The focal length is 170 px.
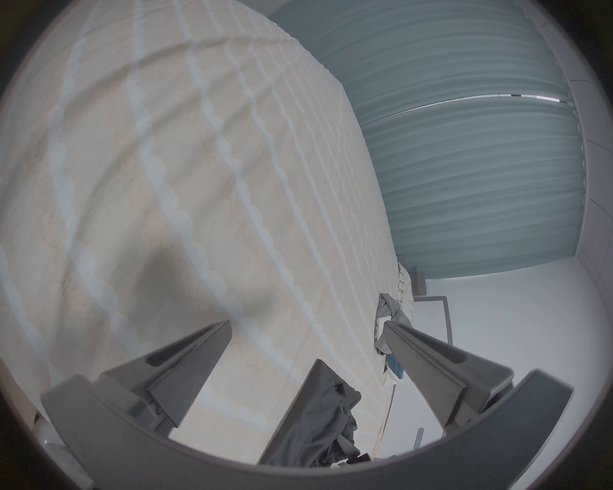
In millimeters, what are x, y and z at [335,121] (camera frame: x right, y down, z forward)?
(101, -417, 473)

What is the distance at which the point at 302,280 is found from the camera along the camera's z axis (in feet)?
0.751

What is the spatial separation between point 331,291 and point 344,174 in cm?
32.6

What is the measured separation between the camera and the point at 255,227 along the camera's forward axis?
0.172m

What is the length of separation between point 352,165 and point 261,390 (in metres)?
0.629

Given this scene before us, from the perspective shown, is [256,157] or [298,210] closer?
[256,157]

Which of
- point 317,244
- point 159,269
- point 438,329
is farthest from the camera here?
point 438,329

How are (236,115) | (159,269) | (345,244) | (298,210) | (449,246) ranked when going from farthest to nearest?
(449,246), (345,244), (298,210), (236,115), (159,269)

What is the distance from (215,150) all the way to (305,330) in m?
0.246

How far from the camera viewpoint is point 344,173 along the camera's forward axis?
434mm

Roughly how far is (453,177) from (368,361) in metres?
1.461

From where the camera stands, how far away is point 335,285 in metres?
0.309

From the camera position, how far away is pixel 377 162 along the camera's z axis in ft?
4.045

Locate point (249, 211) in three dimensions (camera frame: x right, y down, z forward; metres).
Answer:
(-0.059, -0.035, 0.168)

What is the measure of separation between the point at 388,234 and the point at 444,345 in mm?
1163

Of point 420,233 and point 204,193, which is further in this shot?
point 420,233

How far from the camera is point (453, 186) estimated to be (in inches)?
40.71

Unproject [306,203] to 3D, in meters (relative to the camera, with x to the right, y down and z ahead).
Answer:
(0.001, -0.066, 0.259)

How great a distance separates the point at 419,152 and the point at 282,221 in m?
1.422

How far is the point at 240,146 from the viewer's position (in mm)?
161

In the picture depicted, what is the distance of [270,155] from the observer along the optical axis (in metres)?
0.202

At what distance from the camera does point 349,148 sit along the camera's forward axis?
0.540 m

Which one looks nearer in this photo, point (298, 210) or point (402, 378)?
point (298, 210)
